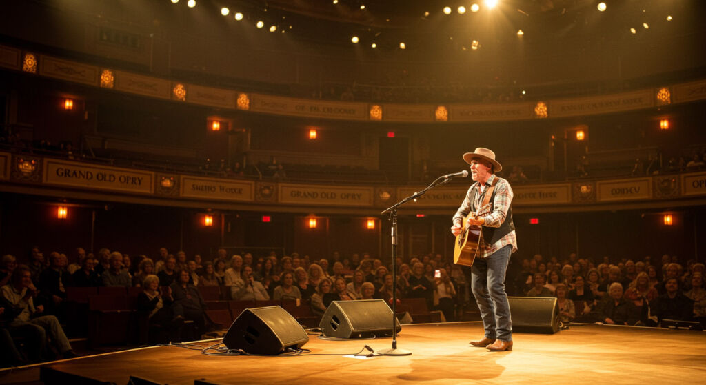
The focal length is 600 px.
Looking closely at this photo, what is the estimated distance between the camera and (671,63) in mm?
18266

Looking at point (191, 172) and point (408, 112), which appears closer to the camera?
point (191, 172)

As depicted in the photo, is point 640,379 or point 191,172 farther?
point 191,172

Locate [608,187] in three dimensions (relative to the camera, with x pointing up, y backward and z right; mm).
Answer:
(136, -15922, 6741)

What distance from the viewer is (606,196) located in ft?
52.3

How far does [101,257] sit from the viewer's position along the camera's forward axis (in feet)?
33.2

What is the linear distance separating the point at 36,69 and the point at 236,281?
875 cm

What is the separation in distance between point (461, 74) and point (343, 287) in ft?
46.3

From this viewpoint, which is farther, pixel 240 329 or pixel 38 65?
pixel 38 65

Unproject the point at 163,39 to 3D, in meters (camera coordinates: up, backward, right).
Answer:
(4.61, -18.22, -5.74)

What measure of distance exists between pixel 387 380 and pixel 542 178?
15298 mm

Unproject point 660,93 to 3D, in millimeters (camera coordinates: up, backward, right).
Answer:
(2690, -16406, 8371)

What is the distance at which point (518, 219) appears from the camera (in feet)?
61.6

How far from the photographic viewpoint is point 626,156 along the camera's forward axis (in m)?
18.2

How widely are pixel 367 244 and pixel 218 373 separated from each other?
15806mm

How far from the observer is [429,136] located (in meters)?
20.5

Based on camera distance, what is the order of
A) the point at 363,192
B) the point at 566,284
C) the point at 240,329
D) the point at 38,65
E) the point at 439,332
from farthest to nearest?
the point at 363,192 → the point at 38,65 → the point at 566,284 → the point at 439,332 → the point at 240,329

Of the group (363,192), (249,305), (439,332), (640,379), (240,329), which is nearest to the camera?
(640,379)

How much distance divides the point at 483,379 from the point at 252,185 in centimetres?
1389

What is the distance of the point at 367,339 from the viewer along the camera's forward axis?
5.13 meters

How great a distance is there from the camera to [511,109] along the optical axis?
18.3 metres

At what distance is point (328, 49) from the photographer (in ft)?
66.7

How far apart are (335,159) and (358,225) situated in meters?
2.35
